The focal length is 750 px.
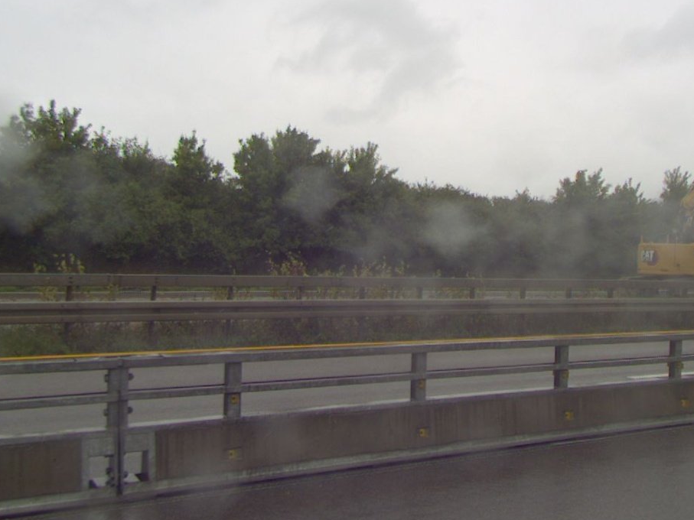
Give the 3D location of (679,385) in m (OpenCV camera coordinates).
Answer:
(3.17, 1.15, 7.16)

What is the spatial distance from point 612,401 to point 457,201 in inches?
1580

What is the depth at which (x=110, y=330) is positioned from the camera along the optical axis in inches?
471

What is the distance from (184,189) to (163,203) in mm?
2230

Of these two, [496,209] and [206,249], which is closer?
[206,249]

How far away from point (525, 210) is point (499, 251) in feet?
14.4

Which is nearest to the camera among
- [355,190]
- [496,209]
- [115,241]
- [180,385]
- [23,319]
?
[180,385]

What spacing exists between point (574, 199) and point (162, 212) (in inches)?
1194

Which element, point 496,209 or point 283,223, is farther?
point 496,209

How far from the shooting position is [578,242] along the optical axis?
168ft

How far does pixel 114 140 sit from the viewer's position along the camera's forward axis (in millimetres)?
37705

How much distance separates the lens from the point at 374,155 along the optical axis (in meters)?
45.1

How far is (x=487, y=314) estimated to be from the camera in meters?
16.1

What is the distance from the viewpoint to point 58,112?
1474 inches

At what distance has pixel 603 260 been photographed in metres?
52.6

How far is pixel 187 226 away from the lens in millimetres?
37545

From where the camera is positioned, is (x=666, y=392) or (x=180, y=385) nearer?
(x=666, y=392)

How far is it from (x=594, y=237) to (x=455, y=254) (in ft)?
45.4

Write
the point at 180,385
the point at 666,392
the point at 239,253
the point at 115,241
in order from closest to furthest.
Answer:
the point at 666,392 < the point at 180,385 < the point at 115,241 < the point at 239,253

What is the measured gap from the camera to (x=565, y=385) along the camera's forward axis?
6.45 m

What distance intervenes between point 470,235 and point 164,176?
18263mm

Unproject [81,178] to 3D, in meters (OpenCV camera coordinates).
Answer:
(-12.69, -3.76, 36.14)

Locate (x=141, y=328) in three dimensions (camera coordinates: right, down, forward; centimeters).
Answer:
(-335, 107, 1233)
